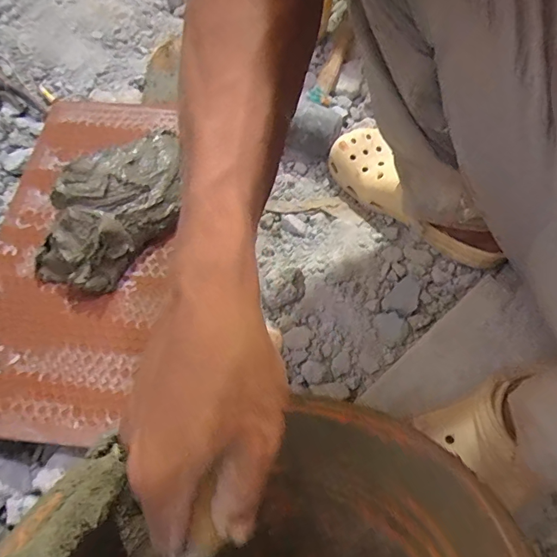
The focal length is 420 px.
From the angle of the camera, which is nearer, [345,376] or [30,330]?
[30,330]

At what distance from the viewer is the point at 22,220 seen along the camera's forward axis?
46.5 cm

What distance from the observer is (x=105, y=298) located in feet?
1.382

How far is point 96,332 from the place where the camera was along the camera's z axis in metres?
0.409

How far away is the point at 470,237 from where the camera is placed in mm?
483

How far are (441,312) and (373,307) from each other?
0.258 feet

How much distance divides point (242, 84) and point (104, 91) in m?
0.479

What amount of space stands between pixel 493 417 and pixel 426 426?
2.33 inches

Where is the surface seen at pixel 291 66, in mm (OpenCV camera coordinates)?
(8, -127, 253)

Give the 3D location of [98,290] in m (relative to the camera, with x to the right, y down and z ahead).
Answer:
(-0.179, 0.012, 0.420)

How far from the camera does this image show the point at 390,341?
1.584 ft

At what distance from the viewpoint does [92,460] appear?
0.278 meters

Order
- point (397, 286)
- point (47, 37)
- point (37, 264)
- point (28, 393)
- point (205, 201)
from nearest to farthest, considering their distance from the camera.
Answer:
point (205, 201) → point (28, 393) → point (37, 264) → point (397, 286) → point (47, 37)

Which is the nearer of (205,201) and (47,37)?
(205,201)

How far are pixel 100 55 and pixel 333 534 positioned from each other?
2.247 ft

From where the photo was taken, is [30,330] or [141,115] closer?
[30,330]

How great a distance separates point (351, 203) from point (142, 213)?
0.921ft

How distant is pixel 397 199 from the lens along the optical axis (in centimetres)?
53.0

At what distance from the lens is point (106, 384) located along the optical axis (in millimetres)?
387

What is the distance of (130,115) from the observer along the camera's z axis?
52.3cm

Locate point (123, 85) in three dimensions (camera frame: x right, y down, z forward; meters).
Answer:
(-0.225, -0.279, 0.613)

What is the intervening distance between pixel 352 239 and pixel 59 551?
0.429 meters

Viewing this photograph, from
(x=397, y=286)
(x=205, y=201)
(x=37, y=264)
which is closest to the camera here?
(x=205, y=201)
